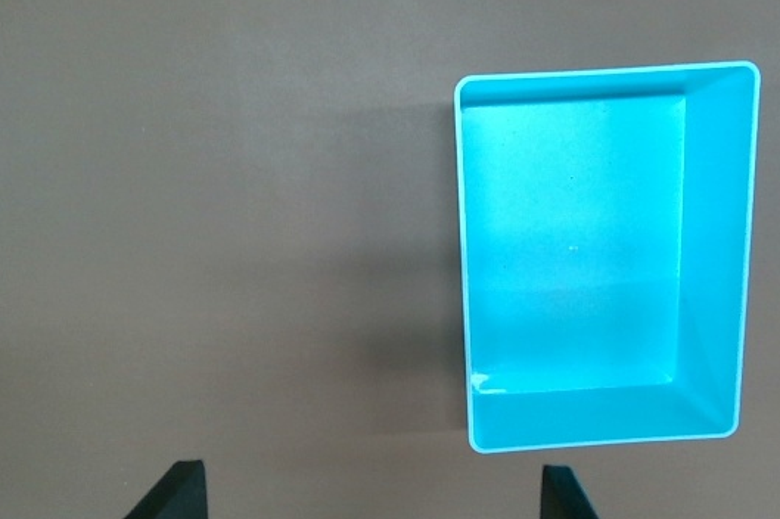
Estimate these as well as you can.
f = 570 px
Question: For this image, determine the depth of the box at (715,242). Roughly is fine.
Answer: 20 in.

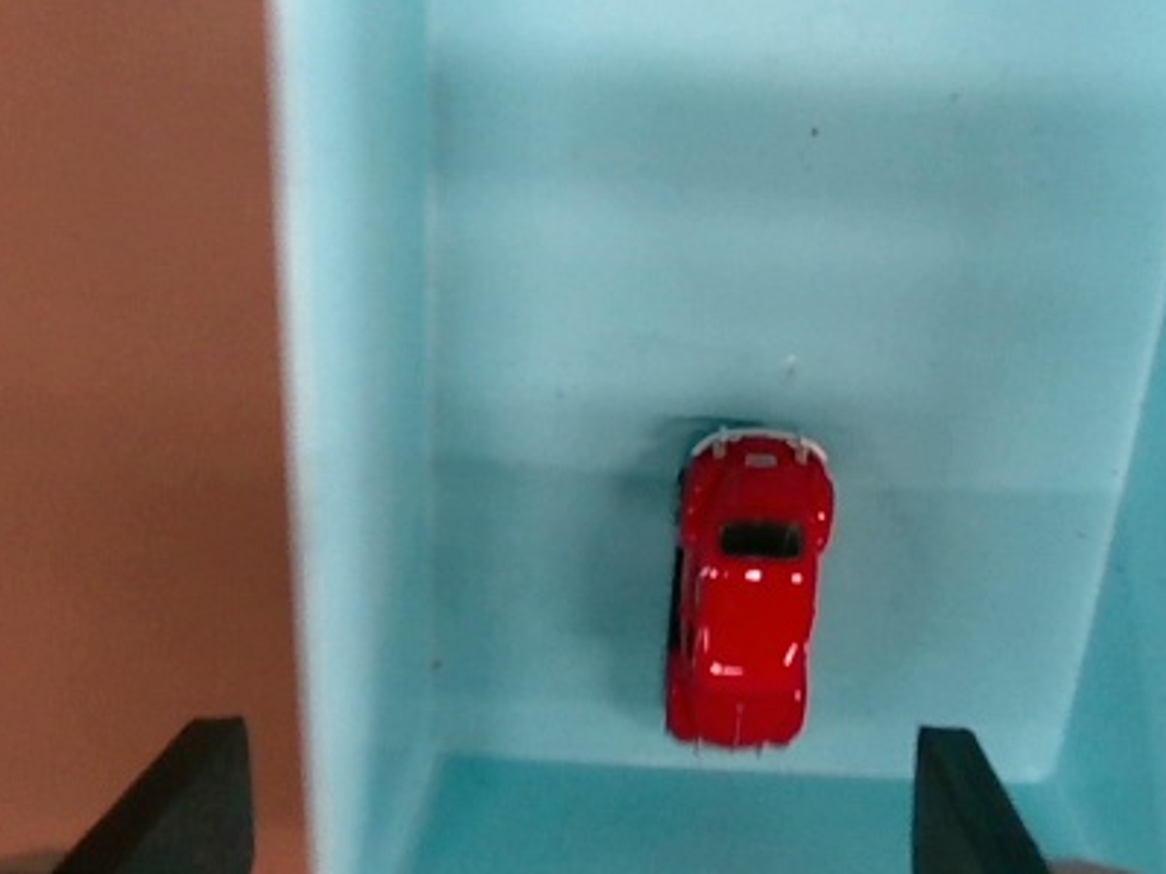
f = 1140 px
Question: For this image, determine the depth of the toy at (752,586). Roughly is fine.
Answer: 13 in.

